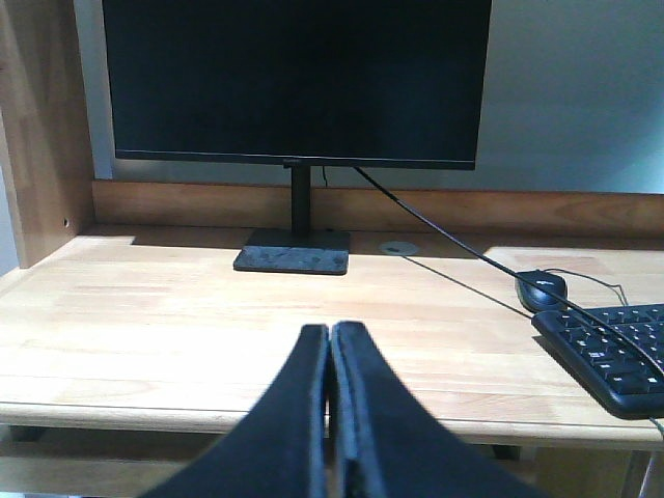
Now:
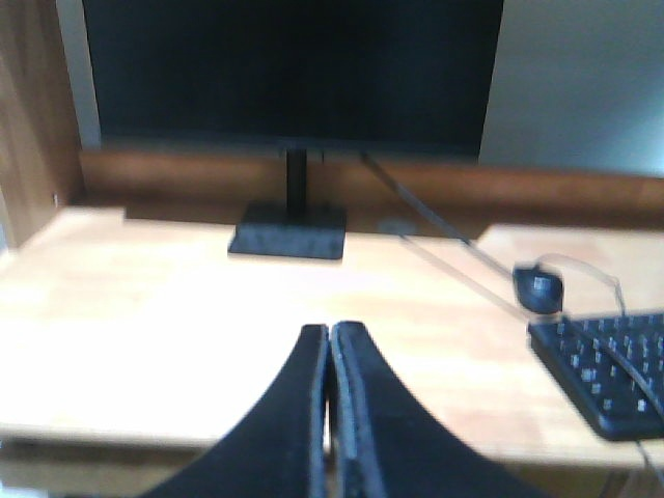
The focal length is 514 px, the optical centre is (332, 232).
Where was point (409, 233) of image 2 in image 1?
[411, 255]
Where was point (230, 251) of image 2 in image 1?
[236, 268]
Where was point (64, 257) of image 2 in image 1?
[74, 274]
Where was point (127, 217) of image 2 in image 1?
[136, 243]
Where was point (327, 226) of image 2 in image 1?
[331, 245]
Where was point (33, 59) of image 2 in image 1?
[56, 91]
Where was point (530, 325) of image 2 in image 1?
[535, 318]
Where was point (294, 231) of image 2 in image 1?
[298, 251]
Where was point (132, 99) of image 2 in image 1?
[146, 122]
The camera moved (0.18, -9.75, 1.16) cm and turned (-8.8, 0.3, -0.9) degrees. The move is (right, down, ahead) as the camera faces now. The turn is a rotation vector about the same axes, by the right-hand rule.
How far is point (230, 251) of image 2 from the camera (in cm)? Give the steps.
Match in image 1: (236, 268)
Lens distortion: small
Corrected for the turn = (236, 268) rotated by (8.8, -0.3, 0.9) degrees = (233, 187)
Parallax in y = 187 - 251 = -64 px
Pixels from centre = 187 - 232 = -45 px
Depth = (focal length * move down - pixels from centre * move ahead) / parallax = (514 * (-9.75) - (-45) * 1.16) / (-64) = (-5011.5 - (-52.2)) / (-64) = -4959.3 / (-64) = 77.5 cm
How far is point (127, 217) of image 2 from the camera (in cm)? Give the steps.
Match in image 1: (136, 243)
Lens distortion: small
Corrected for the turn = (136, 243) rotated by (8.8, -0.3, 0.9) degrees = (132, 160)
Parallax in y = 160 - 217 = -57 px
Pixels from centre = 160 - 232 = -72 px
Depth = (focal length * move down - pixels from centre * move ahead) / parallax = (514 * (-9.75) - (-72) * 1.16) / (-57) = (-5011.5 - (-83.52)) / (-57) = -4927.98 / (-57) = 86.5 cm
